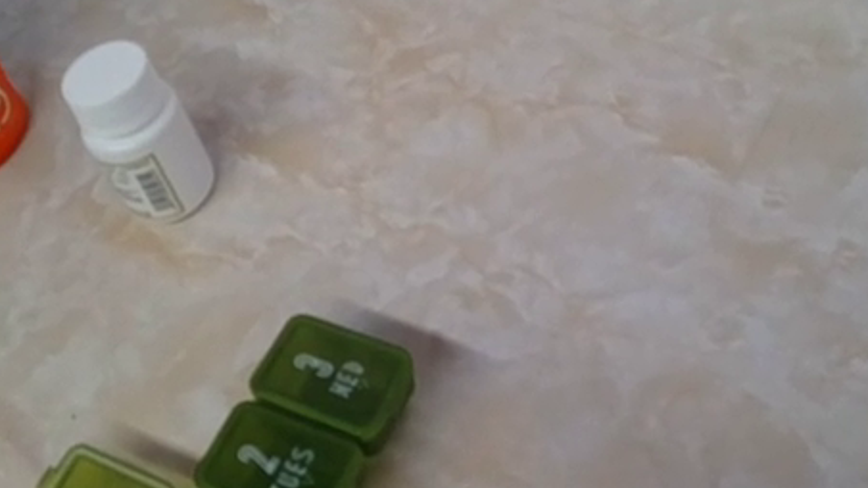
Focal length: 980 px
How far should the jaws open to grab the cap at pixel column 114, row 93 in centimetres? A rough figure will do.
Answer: 3 cm.
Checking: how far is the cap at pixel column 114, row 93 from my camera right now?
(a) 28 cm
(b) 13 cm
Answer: a
